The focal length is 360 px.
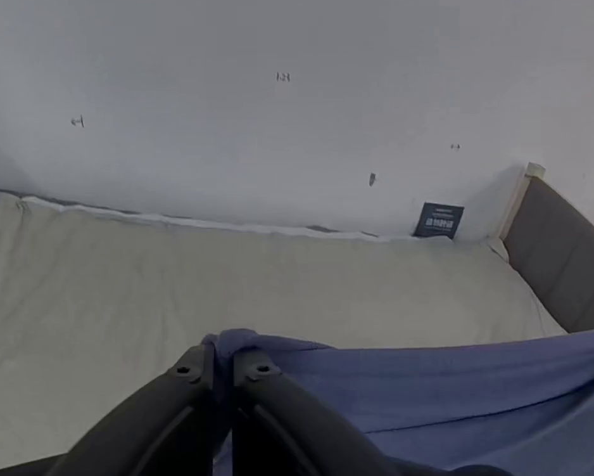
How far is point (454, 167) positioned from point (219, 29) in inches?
34.95

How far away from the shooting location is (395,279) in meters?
1.03

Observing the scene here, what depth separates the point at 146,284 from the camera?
81.5cm

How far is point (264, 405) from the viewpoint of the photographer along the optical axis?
0.267ft

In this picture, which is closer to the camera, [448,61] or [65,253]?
[65,253]

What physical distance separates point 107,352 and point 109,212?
1.762 feet

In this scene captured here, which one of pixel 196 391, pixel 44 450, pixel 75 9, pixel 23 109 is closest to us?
pixel 196 391

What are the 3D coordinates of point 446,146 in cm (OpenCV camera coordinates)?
(51.3, -28.6, 113.7)

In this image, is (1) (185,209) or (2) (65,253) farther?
(1) (185,209)

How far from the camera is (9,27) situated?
734 mm

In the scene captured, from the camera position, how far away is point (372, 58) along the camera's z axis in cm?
95.8

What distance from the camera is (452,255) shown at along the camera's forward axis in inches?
47.00

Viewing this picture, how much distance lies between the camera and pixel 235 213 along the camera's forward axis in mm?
1196

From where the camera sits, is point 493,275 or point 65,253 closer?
point 65,253

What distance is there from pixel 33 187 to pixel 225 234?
75.8 centimetres

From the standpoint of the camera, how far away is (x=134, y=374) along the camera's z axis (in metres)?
0.61

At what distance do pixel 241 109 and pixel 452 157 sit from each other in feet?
2.38

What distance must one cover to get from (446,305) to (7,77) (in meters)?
1.53

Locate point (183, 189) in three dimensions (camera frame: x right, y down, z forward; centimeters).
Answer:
(-36.9, -15.7, 112.6)

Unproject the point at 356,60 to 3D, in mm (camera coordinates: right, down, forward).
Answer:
(189, -500, 955)

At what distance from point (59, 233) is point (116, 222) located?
0.17 m

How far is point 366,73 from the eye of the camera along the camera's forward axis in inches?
38.61

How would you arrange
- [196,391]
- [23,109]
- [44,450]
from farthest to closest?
[23,109] → [44,450] → [196,391]
